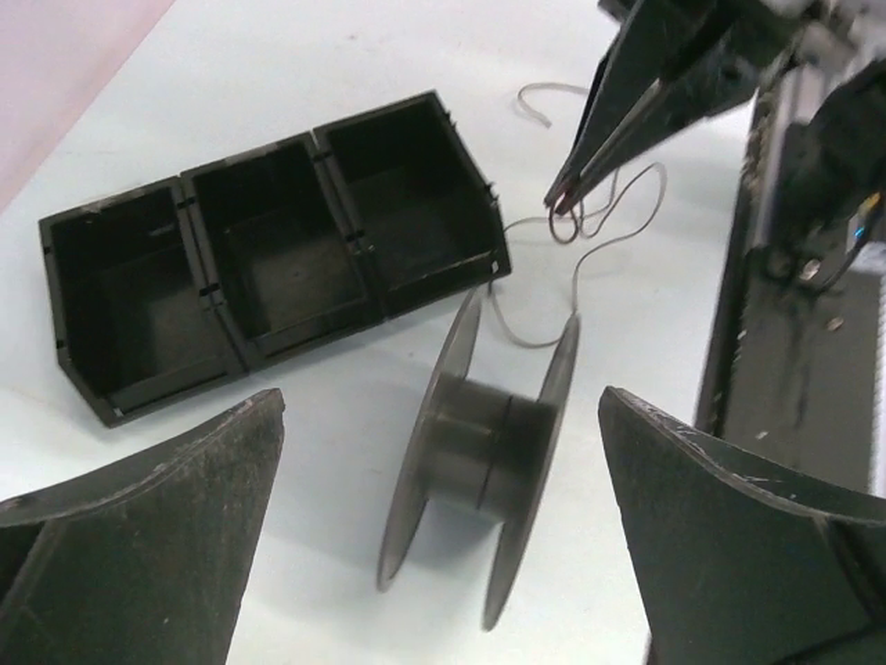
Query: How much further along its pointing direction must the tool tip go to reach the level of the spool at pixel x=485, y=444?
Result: 73 millimeters
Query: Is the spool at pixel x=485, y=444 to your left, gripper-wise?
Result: no
